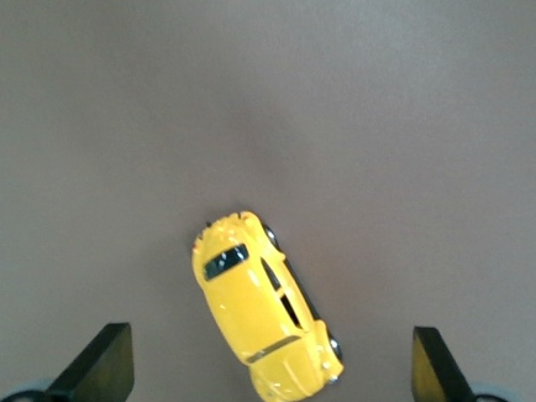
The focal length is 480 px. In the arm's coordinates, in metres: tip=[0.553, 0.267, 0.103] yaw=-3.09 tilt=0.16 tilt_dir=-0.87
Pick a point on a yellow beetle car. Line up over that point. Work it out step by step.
Yellow beetle car: at (271, 324)
Going straight down, the gripper lands at: (305, 269)
Gap right in the picture: about -0.014 m
Gap up in the picture: about -0.019 m
Picture right, in the arm's axes = (cos(yaw), sin(yaw)) = (cos(-3.09), sin(-3.09)) = (-0.999, -0.052)
Picture up, in the arm's axes = (-sin(yaw), cos(yaw)) = (0.052, -0.999)
Move = gap right * picture right + gap up * picture up = -0.014 * (-0.999, -0.052) + (-0.019) * (0.052, -0.999) = (0.013, 0.020) m
Goal = tip + move = (0.553, 0.267) + (0.013, 0.020) = (0.566, 0.287) m
Distance to move = sqrt(0.013^2 + 0.020^2) = 0.024 m
Already lined up (within 0.02 m)? 0.024 >= 0.02, so no
